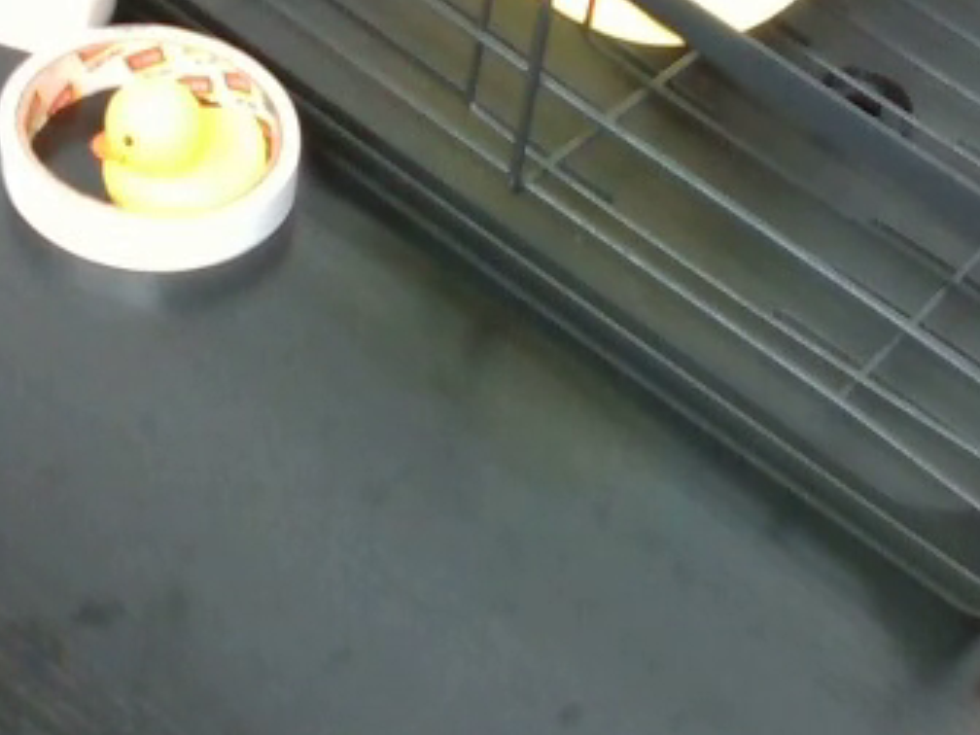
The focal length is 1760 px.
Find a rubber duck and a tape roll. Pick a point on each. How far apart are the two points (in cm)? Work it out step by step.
Rubber duck: at (173, 153), depth ≈ 54.3 cm
Tape roll: at (88, 226), depth ≈ 54.2 cm
Offset in the image plane ≈ 3.4 cm
Depth offset = 54.3 - 54.2 = 0.1 cm
Total distance = √(offset in the image plane² + depth offset²) = √(3.4² + 0.1²) = 3.4 cm
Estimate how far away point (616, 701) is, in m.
0.49
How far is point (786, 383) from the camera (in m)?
0.55
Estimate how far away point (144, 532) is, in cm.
49.3
